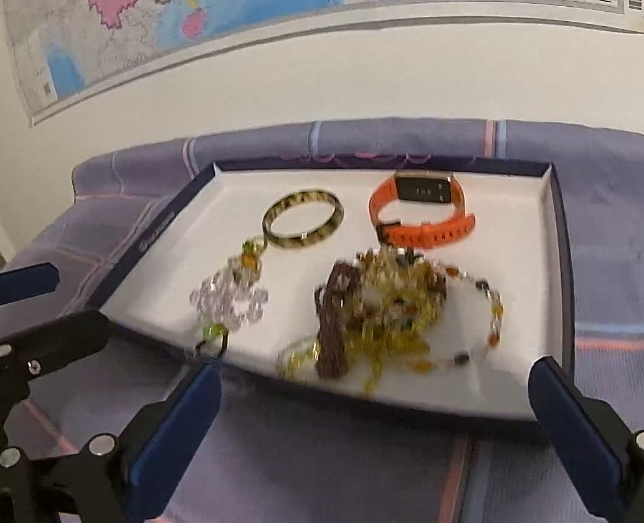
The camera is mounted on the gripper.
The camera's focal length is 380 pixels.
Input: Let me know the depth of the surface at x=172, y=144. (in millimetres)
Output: Somewhere near 445 mm.
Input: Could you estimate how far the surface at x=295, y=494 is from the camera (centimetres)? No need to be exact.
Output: Roughly 15 cm.
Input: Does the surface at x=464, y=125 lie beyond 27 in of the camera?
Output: no
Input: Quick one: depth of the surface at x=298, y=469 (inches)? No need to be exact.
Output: Estimated at 6 in.
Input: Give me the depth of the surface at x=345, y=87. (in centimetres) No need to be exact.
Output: Maybe 33 cm.
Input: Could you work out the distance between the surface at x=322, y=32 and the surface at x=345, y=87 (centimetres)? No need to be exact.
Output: Somewhere around 6 cm.
